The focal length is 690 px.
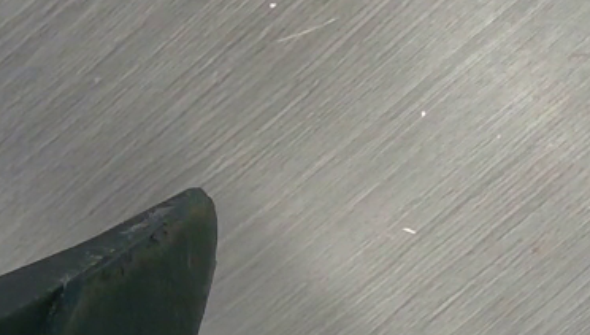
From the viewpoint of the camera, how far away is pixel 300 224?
0.407m

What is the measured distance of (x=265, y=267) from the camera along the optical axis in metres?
0.416

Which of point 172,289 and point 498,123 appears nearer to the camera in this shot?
point 172,289

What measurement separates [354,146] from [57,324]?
12.07 inches

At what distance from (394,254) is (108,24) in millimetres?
205

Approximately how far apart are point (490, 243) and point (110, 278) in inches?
12.71

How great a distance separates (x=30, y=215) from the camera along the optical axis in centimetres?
42.5

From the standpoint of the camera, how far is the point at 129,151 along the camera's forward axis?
1.342 feet

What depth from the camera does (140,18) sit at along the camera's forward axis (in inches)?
15.39

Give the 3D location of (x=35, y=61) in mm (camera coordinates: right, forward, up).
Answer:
(-138, 403, 59)

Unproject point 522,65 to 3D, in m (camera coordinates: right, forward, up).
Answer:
(0.128, 0.370, 0.057)

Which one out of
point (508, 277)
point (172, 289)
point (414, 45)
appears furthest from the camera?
point (508, 277)

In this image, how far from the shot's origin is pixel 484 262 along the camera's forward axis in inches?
15.72

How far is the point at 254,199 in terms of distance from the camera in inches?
16.02

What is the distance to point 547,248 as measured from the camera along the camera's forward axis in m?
0.393

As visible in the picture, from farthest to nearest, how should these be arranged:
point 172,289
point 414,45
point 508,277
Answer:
point 508,277
point 414,45
point 172,289

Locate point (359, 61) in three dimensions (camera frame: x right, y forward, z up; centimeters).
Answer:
(3.6, 38.1, 5.9)

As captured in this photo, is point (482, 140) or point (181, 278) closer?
point (181, 278)

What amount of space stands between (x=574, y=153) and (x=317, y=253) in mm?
161

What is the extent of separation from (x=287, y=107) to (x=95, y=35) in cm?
11.0

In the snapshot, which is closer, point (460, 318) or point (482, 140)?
point (482, 140)

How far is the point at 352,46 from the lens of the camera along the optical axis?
379 mm

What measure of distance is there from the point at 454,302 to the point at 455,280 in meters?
0.014
